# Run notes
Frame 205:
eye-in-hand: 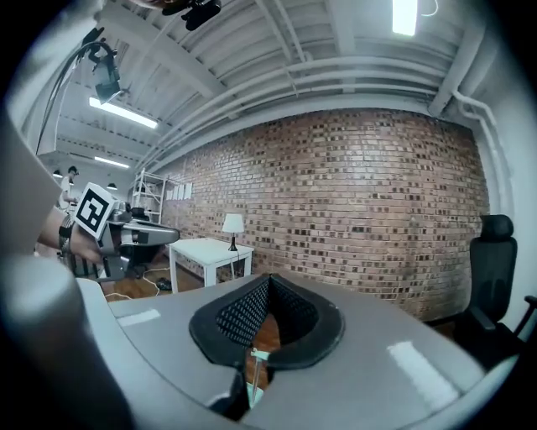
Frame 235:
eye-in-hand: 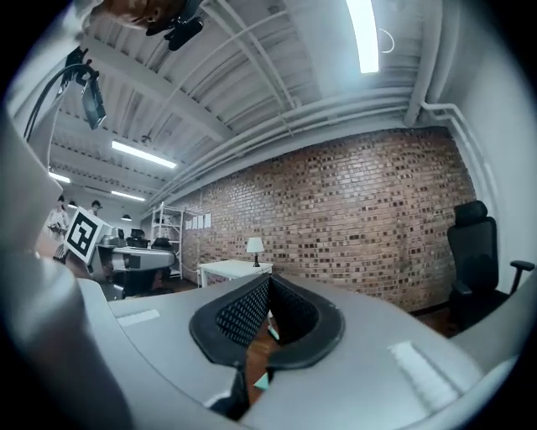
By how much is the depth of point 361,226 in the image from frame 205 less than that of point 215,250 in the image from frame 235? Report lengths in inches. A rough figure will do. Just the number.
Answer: 50
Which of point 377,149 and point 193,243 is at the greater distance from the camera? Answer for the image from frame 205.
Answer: point 193,243
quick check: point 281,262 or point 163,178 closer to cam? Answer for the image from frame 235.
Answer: point 281,262
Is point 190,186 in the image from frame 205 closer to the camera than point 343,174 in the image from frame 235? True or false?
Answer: False.
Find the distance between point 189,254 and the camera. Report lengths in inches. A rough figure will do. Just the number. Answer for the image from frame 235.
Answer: 106
